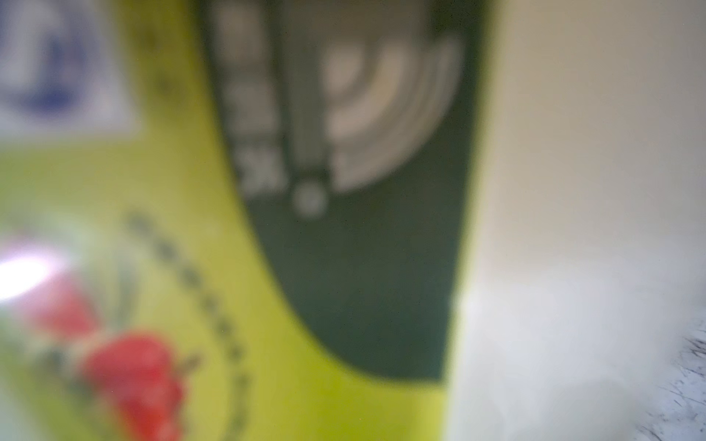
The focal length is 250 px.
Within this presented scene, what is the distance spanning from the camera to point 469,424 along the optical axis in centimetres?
7.7

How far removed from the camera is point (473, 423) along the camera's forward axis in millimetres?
77

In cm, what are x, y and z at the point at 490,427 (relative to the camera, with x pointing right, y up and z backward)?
(4.7, -6.4, -8.0)

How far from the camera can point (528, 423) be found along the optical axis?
2.54 inches

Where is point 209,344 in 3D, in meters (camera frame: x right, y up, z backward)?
(-0.032, -0.028, -0.058)

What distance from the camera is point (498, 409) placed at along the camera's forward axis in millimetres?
74

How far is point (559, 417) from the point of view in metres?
0.074

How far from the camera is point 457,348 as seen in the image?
0.071 m

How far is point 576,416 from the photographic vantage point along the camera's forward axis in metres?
0.075

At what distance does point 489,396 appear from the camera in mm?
74

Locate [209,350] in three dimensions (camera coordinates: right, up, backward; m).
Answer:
(-0.032, -0.029, -0.058)

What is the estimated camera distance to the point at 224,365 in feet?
0.195
